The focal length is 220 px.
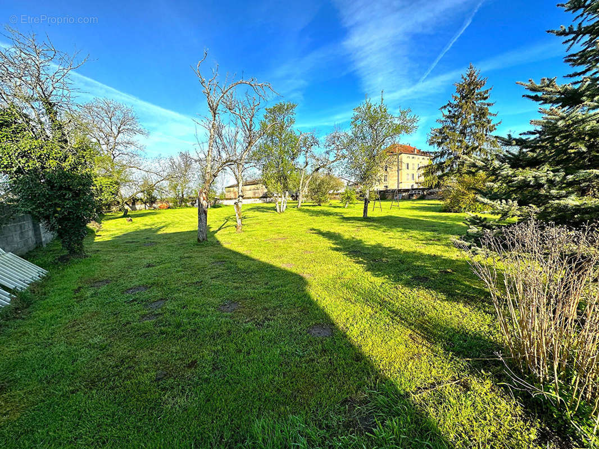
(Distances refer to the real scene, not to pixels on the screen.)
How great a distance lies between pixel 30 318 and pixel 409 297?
644 cm

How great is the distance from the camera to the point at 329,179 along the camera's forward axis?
3516cm

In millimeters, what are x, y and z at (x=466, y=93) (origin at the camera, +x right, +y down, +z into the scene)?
(18651, -14638, 24797)

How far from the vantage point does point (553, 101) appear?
3.98m

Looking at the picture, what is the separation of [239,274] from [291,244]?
141 inches

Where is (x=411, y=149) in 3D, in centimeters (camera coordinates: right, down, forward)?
(2677, -1800, 5334)

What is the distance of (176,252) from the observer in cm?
827

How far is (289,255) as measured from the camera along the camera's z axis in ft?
24.1

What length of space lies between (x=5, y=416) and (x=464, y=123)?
34.1m

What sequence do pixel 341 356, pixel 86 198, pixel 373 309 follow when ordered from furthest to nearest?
pixel 86 198
pixel 373 309
pixel 341 356

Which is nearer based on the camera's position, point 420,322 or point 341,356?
point 341,356

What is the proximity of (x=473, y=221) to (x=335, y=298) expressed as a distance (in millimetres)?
3112

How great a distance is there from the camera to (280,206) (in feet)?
85.3

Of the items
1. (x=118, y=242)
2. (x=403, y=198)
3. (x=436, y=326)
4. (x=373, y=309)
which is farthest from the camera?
(x=403, y=198)

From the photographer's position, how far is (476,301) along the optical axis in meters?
3.77

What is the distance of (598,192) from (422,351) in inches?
156

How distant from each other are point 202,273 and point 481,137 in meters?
31.3

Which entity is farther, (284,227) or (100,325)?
(284,227)

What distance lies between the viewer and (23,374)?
8.09 ft

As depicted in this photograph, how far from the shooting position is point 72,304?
13.6ft

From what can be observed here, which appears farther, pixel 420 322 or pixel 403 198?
pixel 403 198

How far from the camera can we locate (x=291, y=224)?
15.1m

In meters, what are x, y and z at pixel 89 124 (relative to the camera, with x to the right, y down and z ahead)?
(-14.89, -7.06, 15.73)
